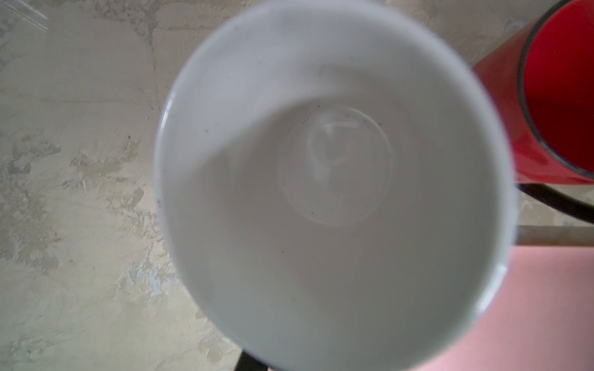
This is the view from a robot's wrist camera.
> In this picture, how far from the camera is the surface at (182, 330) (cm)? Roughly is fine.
It's about 19 centimeters away.
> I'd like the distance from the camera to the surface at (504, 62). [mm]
Approximately 111 millimeters.
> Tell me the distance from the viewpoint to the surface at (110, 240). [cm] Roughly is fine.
Its depth is about 20 centimeters.
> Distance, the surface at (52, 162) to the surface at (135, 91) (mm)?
Roughly 109 millimeters in a straight line.
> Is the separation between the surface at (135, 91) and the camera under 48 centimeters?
yes
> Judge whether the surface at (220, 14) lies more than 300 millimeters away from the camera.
no
